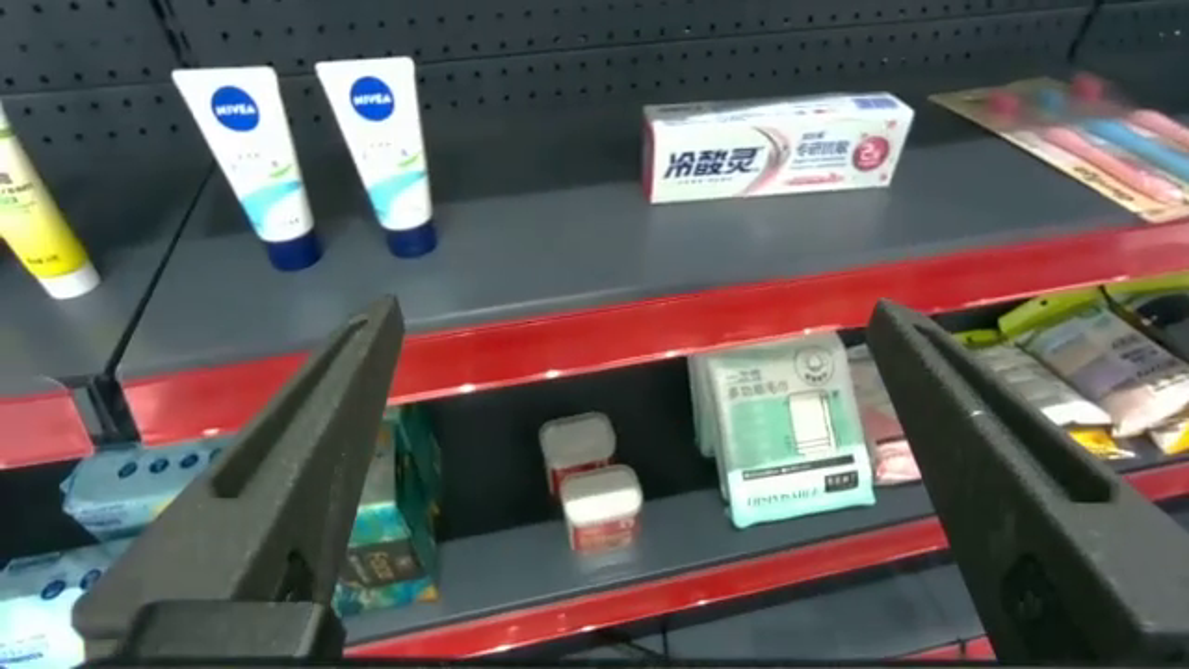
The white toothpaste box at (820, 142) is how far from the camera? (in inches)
16.8 in
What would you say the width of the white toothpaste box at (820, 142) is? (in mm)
66 mm
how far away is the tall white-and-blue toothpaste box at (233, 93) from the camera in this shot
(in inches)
13.2 in
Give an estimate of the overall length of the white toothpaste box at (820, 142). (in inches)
7.3 in
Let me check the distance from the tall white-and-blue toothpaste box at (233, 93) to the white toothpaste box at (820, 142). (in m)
0.371 m
